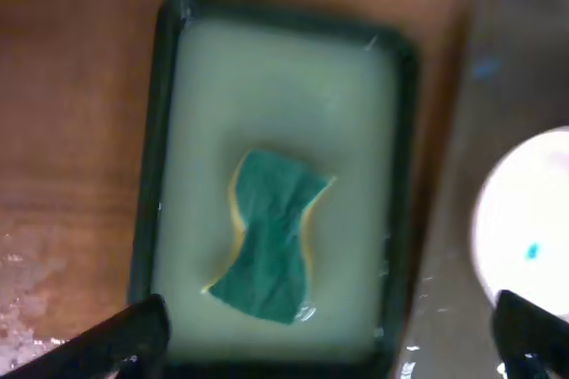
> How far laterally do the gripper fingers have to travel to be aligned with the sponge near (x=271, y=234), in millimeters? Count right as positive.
-43
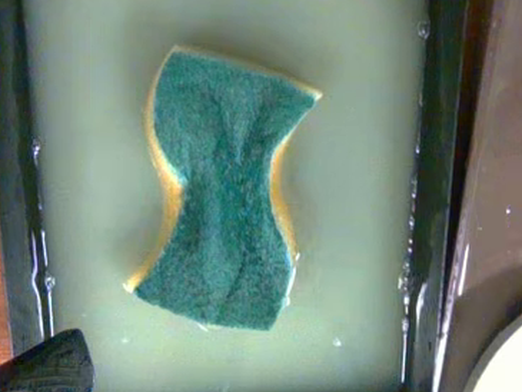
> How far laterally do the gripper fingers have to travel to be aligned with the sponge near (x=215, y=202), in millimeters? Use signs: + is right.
-46
